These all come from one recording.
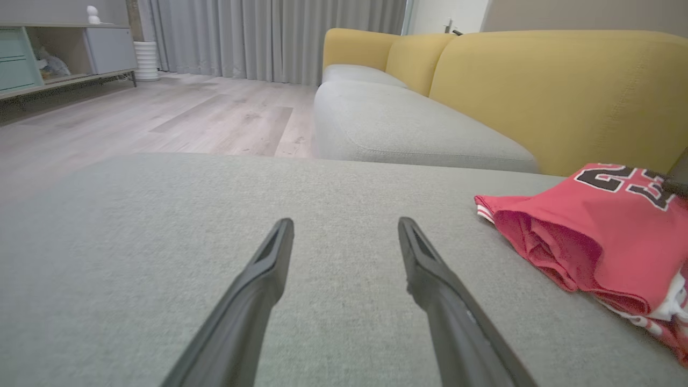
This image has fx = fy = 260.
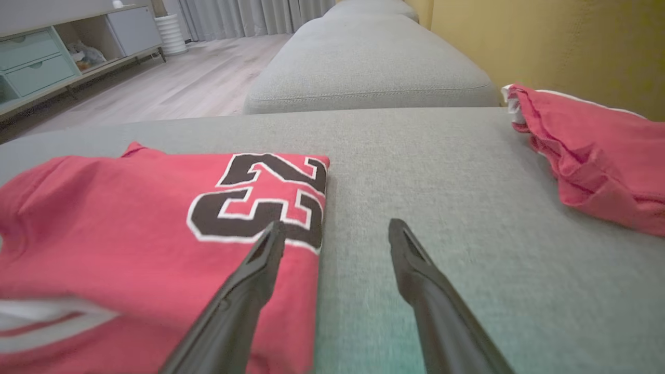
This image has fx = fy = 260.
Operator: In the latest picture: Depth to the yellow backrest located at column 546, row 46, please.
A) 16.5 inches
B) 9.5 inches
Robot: A
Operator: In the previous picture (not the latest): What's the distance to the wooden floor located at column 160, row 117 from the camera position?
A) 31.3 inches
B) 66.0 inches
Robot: B
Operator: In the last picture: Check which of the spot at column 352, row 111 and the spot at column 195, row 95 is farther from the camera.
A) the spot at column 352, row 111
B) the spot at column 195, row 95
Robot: B
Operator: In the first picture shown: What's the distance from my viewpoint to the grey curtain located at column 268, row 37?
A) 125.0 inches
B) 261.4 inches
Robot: A
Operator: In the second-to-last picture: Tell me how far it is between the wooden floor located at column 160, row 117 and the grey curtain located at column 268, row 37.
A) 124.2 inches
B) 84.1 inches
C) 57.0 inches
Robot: B
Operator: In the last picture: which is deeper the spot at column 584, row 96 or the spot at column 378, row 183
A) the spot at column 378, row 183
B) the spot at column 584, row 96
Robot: B
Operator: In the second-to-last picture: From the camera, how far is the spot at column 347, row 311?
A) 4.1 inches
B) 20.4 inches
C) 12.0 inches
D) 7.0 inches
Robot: D
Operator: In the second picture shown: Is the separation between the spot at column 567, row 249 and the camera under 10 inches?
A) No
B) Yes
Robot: B
